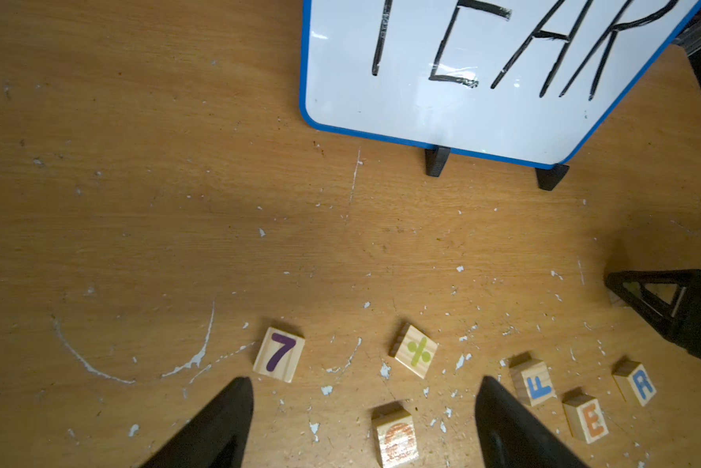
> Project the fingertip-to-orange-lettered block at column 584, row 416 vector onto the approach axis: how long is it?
The fingertips would draw level with the orange-lettered block at column 584, row 416 after a forward move of 3.6 in.
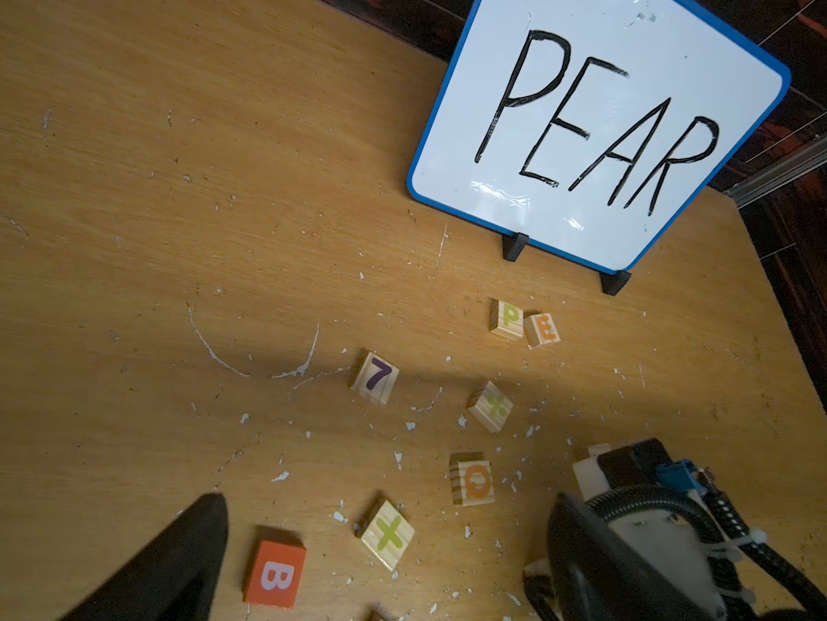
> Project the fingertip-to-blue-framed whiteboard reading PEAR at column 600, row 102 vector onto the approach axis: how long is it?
The fingertips would draw level with the blue-framed whiteboard reading PEAR at column 600, row 102 after a forward move of 11.9 in.
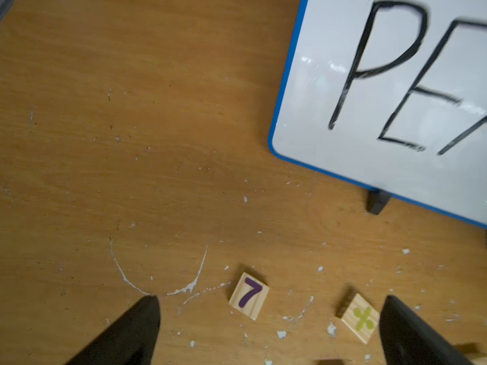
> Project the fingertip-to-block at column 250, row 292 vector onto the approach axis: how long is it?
The fingertips would draw level with the block at column 250, row 292 after a forward move of 3.3 in.
